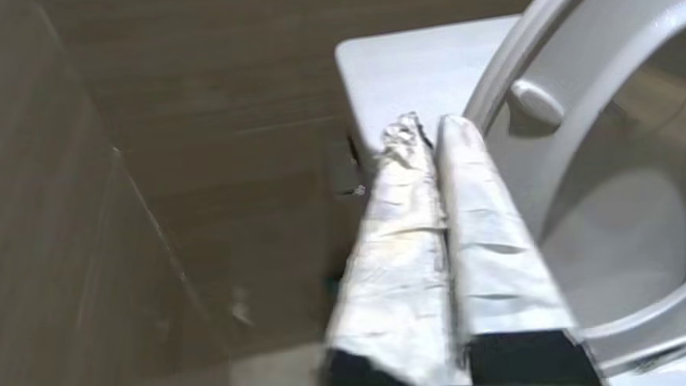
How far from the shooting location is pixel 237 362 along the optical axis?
3.670ft

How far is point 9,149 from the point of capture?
41.7 cm

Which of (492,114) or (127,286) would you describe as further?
(127,286)

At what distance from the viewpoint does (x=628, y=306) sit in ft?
1.583

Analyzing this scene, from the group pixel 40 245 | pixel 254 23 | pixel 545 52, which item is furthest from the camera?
pixel 254 23

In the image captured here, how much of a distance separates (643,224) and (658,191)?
3.7 cm

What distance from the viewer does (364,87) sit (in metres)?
0.433

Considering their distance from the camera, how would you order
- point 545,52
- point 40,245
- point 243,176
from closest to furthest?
point 545,52
point 40,245
point 243,176

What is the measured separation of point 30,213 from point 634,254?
53.7 centimetres

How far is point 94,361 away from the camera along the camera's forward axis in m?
0.504

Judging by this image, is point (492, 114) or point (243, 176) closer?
point (492, 114)

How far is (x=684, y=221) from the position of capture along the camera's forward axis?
0.453 metres

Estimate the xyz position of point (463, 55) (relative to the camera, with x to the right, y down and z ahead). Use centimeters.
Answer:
(11.4, -12.9, 45.7)

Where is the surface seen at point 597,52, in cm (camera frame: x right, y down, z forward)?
(15.9, -8.7, 29.6)

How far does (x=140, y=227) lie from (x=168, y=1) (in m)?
0.316

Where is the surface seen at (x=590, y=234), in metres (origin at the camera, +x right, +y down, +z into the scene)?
(0.224, 0.037, 0.436)

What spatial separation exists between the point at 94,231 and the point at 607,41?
0.515 metres

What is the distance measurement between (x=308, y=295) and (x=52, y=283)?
566 millimetres

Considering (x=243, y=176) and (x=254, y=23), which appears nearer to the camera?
(x=254, y=23)

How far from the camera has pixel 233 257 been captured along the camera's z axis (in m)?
0.853

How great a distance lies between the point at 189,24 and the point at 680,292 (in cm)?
57.6

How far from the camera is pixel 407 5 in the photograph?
0.580 metres

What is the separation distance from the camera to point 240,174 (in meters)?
0.724
